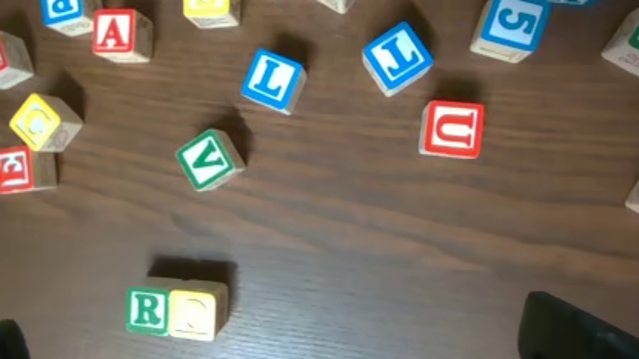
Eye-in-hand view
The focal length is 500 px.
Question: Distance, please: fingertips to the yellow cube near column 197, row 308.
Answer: 22.8 cm in a straight line.

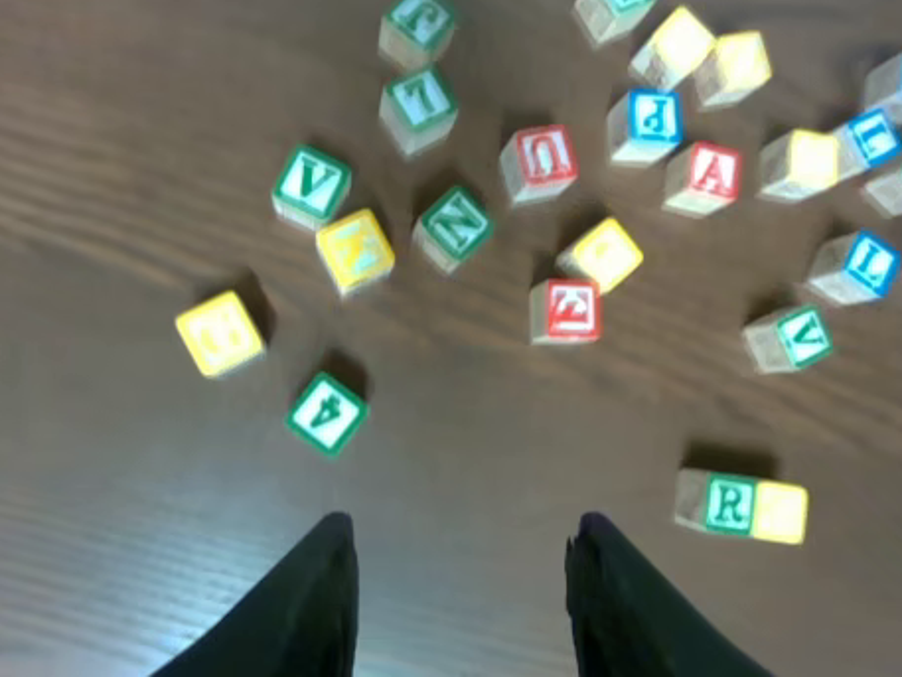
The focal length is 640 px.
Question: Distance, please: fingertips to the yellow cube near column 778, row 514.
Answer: 31.0 cm in a straight line.

